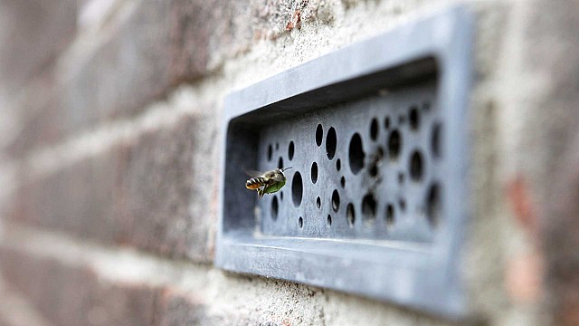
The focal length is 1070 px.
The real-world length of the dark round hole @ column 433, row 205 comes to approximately 1cm.
